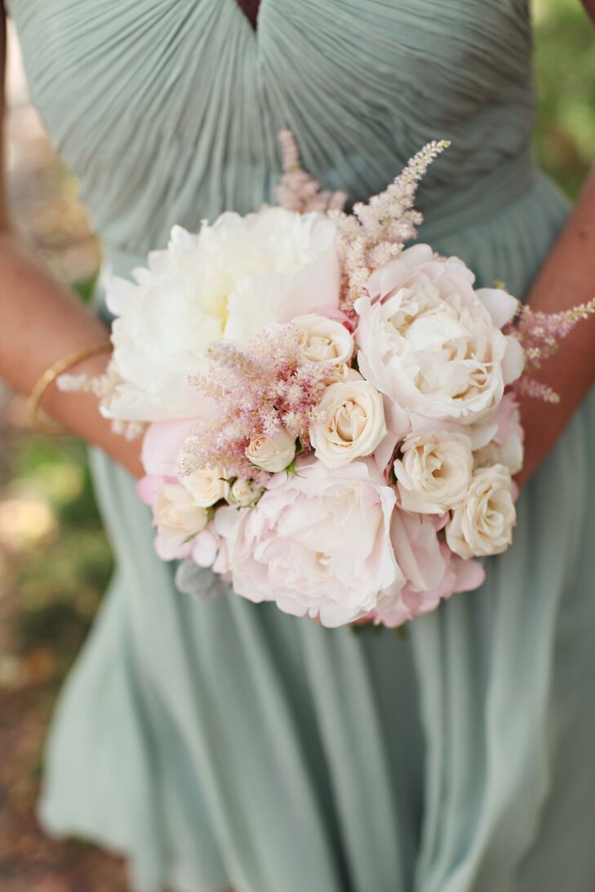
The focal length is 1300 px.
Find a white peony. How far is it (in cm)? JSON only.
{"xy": [211, 303], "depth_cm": 65.8}
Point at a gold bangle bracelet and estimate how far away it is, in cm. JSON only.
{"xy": [51, 378], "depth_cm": 79.5}
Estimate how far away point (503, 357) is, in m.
0.644
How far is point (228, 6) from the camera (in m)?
0.711
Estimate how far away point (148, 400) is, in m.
0.655
